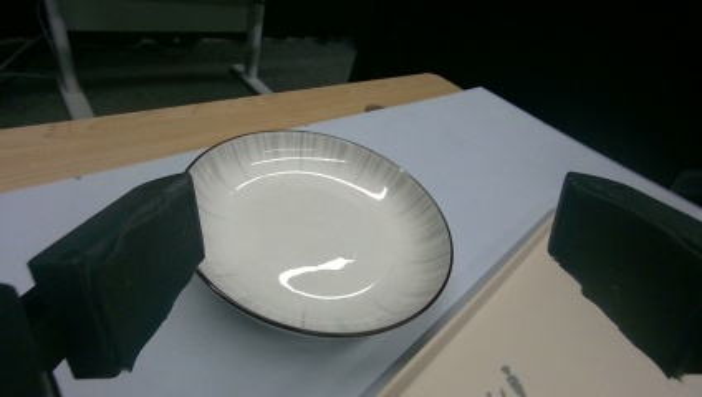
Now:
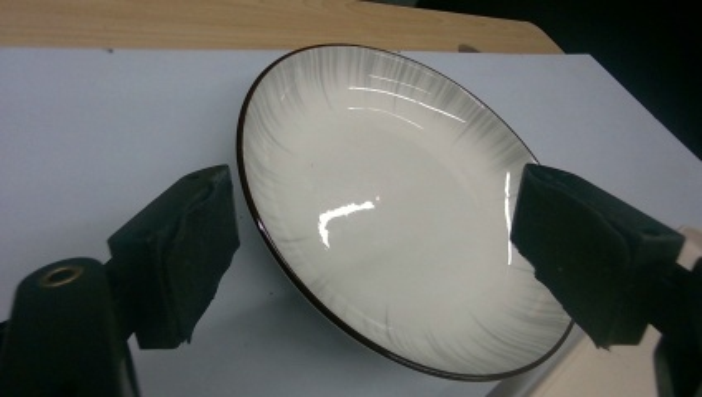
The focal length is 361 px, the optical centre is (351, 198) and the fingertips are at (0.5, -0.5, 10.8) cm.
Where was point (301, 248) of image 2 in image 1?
[232, 280]
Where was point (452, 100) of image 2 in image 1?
[345, 152]
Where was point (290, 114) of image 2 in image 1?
[215, 190]
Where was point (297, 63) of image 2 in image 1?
[215, 155]
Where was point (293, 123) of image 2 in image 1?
[219, 195]
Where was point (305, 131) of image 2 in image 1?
[231, 200]
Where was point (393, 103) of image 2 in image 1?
[300, 164]
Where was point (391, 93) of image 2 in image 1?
[297, 158]
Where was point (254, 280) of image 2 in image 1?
[197, 309]
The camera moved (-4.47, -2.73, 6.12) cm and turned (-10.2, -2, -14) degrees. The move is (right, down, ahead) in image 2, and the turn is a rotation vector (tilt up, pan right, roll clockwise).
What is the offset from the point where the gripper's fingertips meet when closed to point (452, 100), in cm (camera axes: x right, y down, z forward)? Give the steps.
In image 1: (345, 152)
Lens distortion: small
Corrected for the turn = (345, 152) rotated by (10.2, 2, 14) degrees = (377, 87)
Disparity in x = 377 − 452 = -75 px
Pixels from centre = 377 − 351 = 26 px
Depth = (focal length × move right − pixels from centre × move ahead) / disparity = (361 × (-4.47) − 26 × 6.12) / (-75) = (-1613.67 − 159.12) / (-75) = -1772.79 / (-75) = 23.6 cm
Right of the camera = (x − centre x) × depth / focal length = (452 − 351) × 23.6 / 361 = 6.6 cm
Down from the camera = (y − centre y) × depth / focal length = (100 − 198) × 23.6 / 361 = -6.4 cm
Offset = (right, down, depth) − fingertips = (6.6, -6.4, 23.6) − (0.5, -0.5, 10.8) = (6.1, -5.9, 12.8) cm
Between the fingers? no
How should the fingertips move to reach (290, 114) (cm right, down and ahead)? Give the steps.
In image 1: (215, 190)
Lens distortion: small
Corrected for the turn = (215, 190) rotated by (10.2, 2, 14) degrees = (239, 94)
Disparity in x = 239 − 290 = -51 px
Pixels from centre = 239 − 351 = -112 px
Depth = (focal length × move right − pixels from centre × move ahead) / disparity = (361 × (-4.47) − (-112) × 6.12) / (-51) = (-1613.67 − (-685.44)) / (-51) = -928.23 / (-51) = 18.2 cm
Right of the camera = (x − centre x) × depth / focal length = (290 − 351) × 18.2 / 361 = -3.1 cm
Down from the camera = (y − centre y) × depth / focal length = (114 − 198) × 18.2 / 361 = -4.2 cm
Offset = (right, down, depth) − fingertips = (-3.1, -4.2, 18.2) − (0.5, -0.5, 10.8) = (-3.6, -3.7, 7.4) cm
Between the fingers? no
